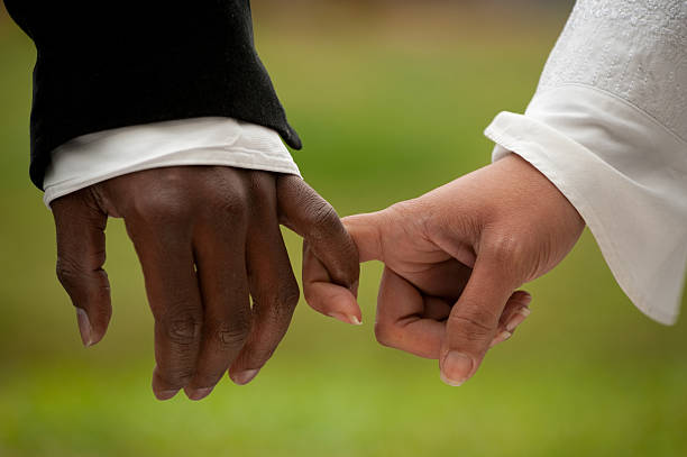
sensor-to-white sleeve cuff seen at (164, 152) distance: 43.2 centimeters
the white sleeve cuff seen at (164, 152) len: 10.3 centimeters
